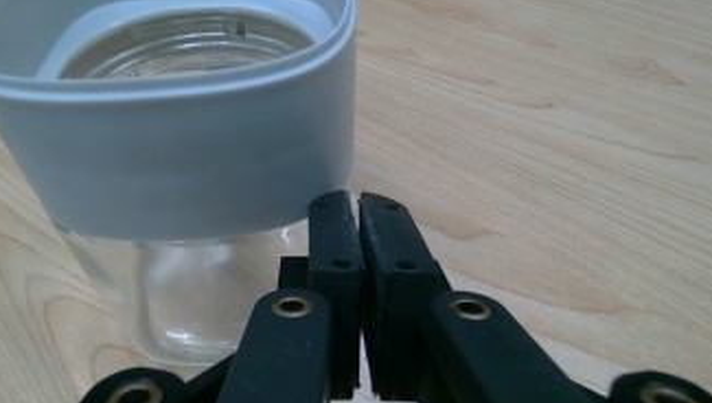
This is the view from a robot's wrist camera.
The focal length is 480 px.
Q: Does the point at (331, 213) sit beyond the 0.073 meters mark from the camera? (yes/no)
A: yes
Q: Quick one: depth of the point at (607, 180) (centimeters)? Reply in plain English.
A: The estimated depth of the point at (607, 180) from the camera is 21.5 centimeters.
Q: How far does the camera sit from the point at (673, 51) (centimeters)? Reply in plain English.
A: From the lens, the point at (673, 51) is about 29.3 centimeters away.
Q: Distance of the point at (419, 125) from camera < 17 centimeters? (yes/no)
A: no
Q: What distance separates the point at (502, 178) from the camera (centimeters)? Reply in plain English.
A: Relative to the camera, the point at (502, 178) sits at a depth of 21.3 centimeters.
